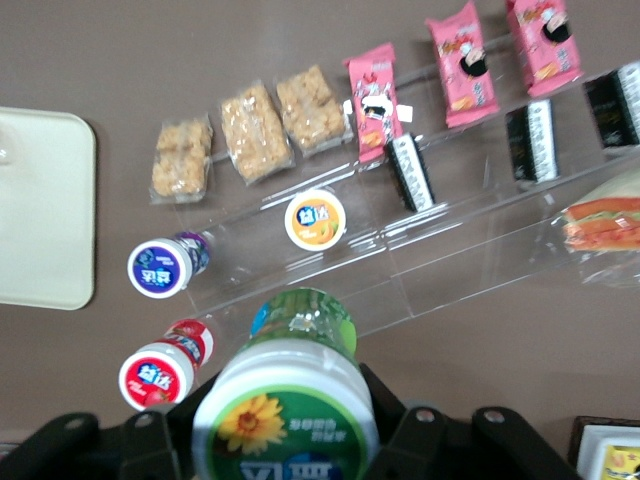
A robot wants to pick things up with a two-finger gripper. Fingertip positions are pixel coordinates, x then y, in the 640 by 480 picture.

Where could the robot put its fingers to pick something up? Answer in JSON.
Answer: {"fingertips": [[284, 195], [349, 238]]}

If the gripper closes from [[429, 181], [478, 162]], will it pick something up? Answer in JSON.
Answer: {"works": false, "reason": "finger_hits_object"}

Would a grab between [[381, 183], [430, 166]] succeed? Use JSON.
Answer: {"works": true}

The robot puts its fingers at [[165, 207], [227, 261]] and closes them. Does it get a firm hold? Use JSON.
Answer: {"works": false, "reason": "slips"}

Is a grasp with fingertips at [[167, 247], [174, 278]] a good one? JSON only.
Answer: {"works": false, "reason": "too_narrow"}

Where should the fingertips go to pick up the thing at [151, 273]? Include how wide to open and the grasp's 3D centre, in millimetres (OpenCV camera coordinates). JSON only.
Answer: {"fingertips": [[153, 229], [187, 297]], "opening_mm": 76, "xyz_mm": [-154, 23, 385]}

